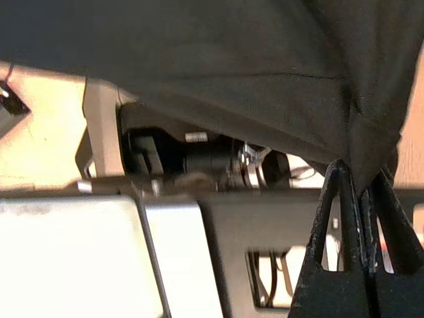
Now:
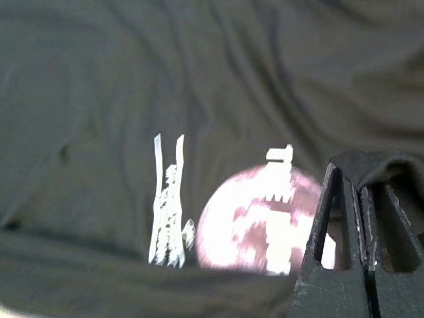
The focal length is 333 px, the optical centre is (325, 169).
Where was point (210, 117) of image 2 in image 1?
out of view
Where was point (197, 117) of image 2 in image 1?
out of view
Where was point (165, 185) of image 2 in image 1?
out of view
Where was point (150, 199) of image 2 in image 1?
out of view
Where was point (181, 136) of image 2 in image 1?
out of view
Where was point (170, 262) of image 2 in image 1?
out of view
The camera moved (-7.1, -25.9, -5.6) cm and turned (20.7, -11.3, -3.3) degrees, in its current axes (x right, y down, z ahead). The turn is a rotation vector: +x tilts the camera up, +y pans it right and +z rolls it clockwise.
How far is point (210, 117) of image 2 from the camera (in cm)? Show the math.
Same point in image 1: out of view, so can't triangulate
Estimated depth ≈ 24.3 cm
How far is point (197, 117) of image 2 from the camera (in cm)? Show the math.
Same point in image 1: out of view, so can't triangulate
Estimated depth ≈ 25.0 cm
